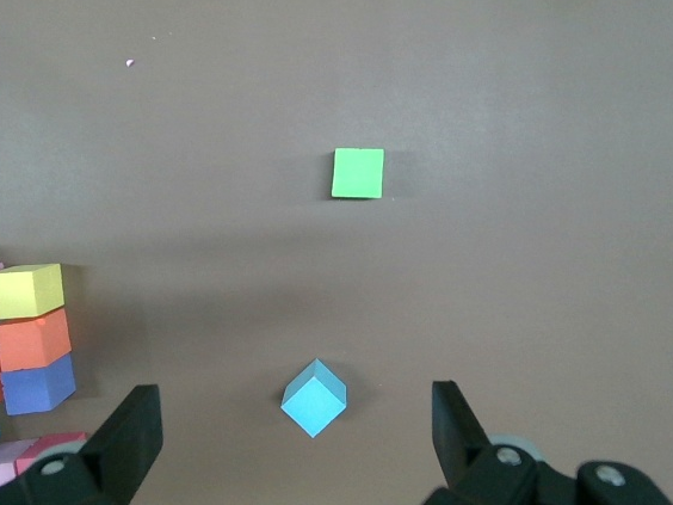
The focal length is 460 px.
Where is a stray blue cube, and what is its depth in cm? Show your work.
Pixel: (313, 398)
Edge pixels: (293, 419), (337, 376)
Size in the image = √((337 − 293)² + (419 − 376)²) = 62 px
Real size ≈ 8.1 cm
Distance from the camera = focal length × real size / size in the image = 460 × 8.1 / 62 = 60.1 cm
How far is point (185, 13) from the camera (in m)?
0.60
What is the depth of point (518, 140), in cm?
60.2
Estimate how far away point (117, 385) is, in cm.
65.1
